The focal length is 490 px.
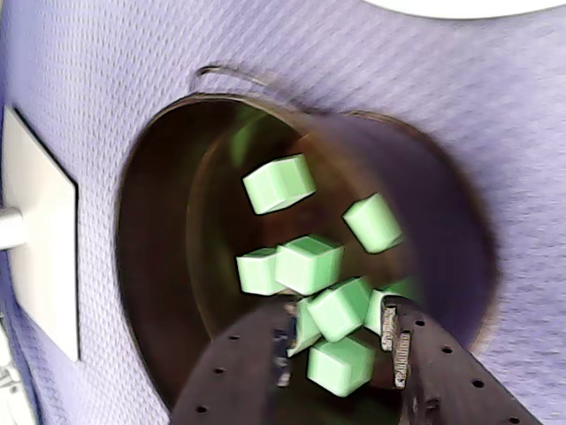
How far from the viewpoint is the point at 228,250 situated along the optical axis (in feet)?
0.880

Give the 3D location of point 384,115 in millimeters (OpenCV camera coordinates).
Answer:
(30, -42, 215)

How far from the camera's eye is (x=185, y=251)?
0.862ft

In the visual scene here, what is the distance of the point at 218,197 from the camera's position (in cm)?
26.1

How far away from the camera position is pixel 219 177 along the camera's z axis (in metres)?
0.256

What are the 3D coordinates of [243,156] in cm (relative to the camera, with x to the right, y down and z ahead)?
(-3.9, -2.8, 25.2)

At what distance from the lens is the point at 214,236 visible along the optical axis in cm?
26.6

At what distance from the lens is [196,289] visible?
266 millimetres

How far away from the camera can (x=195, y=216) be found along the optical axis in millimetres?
262

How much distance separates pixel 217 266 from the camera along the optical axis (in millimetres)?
268

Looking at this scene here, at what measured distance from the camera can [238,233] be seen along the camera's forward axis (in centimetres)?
26.7

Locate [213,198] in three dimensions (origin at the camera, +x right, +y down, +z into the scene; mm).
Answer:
(-57, -6, 261)

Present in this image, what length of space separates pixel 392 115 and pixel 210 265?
0.428 ft
